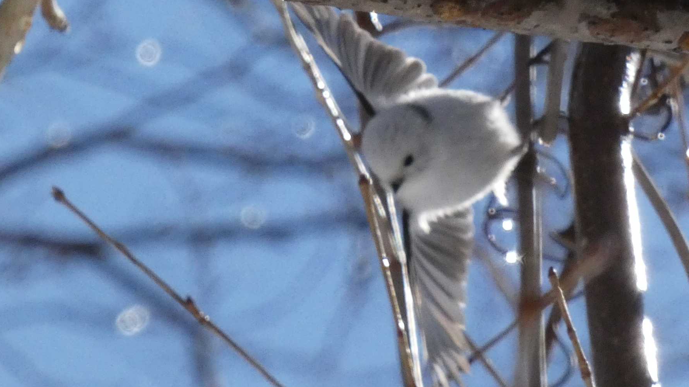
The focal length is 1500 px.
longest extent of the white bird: 140 millimeters
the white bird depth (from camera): 534 millimeters
